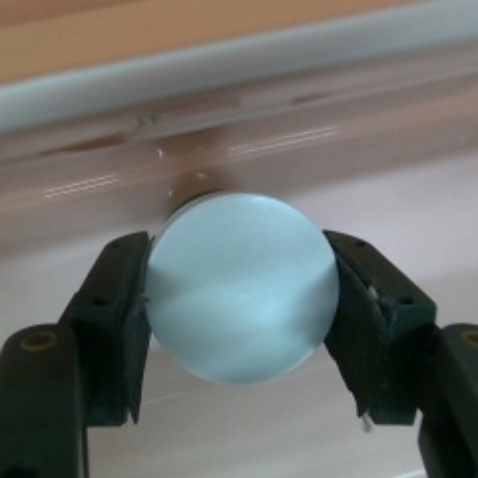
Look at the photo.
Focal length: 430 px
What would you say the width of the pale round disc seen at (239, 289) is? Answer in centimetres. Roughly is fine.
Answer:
4 cm.
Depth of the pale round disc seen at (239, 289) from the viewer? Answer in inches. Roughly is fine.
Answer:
3 in.
